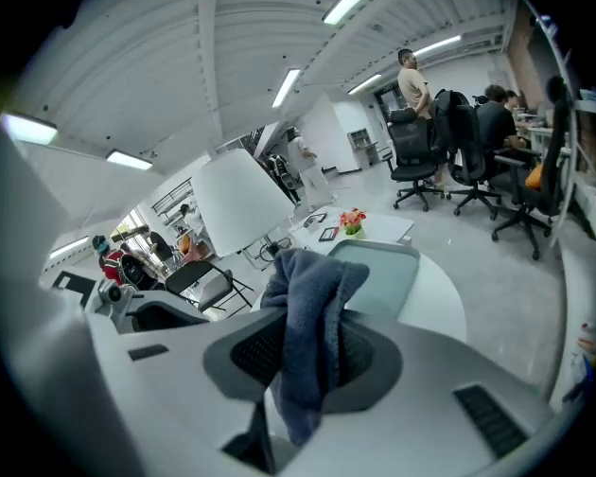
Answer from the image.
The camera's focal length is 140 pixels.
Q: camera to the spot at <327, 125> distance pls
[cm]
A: I'd estimate 350 centimeters.
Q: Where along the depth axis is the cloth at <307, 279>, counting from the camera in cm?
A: Estimated at 9 centimeters.
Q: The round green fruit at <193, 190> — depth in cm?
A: I can't answer that: there isn't a round green fruit in the photo.
